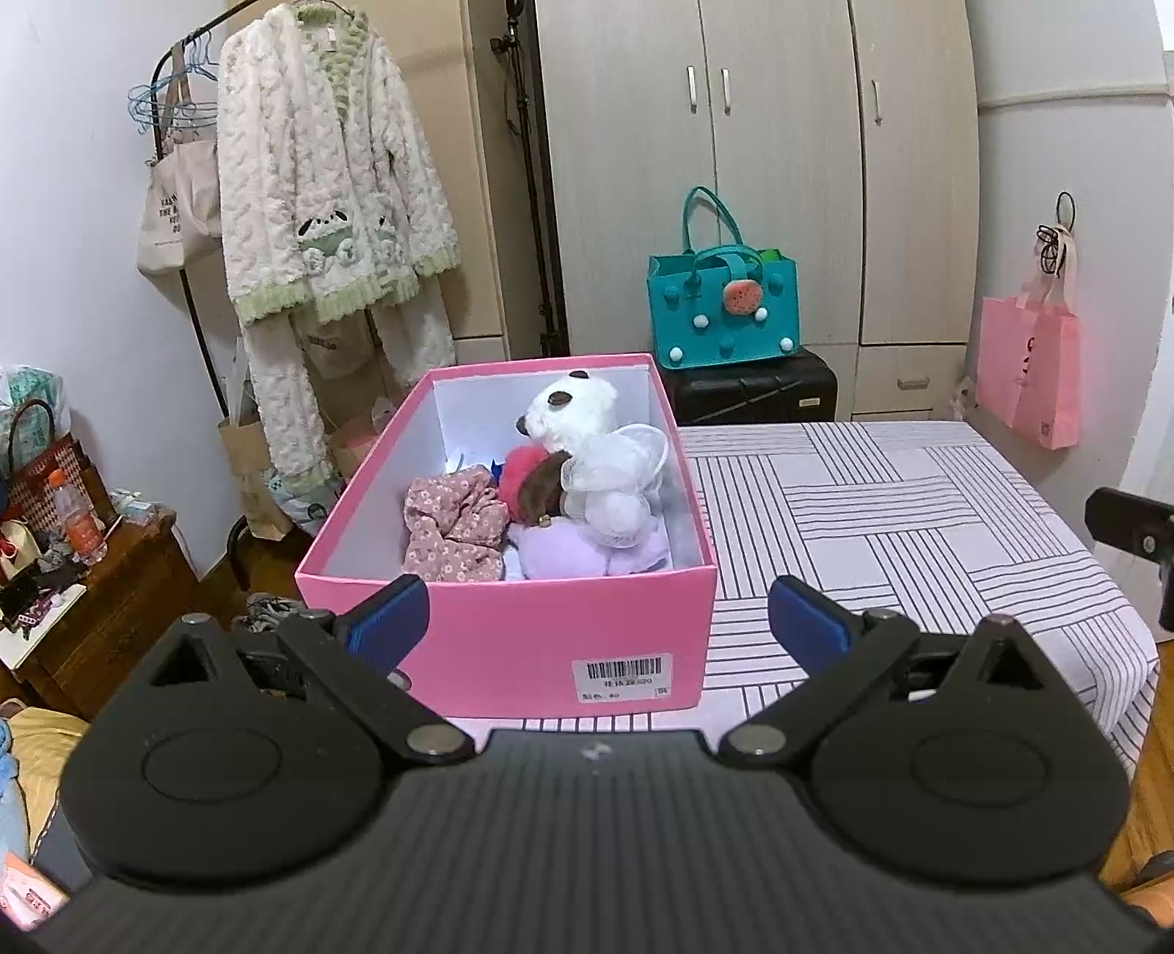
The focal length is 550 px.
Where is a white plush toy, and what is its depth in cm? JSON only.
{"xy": [572, 412], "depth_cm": 41.8}
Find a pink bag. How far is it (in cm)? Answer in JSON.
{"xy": [1029, 336], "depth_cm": 83.5}
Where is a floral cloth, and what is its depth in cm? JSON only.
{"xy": [454, 514], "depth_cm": 40.2}
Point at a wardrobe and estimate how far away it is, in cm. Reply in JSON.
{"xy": [829, 120], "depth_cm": 95.1}
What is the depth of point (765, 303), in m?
0.997
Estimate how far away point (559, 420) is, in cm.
41.6
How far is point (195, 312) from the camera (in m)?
1.133
